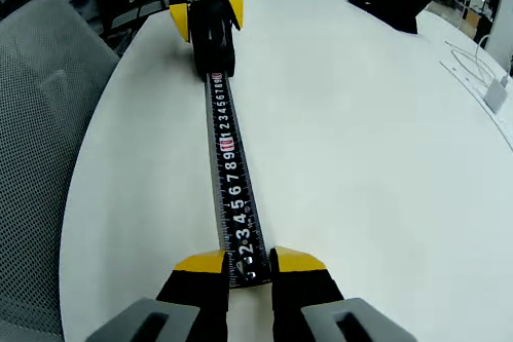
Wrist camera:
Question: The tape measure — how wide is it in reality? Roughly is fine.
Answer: 25 millimeters

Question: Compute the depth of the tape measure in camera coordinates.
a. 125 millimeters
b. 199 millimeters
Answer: a. 125 millimeters

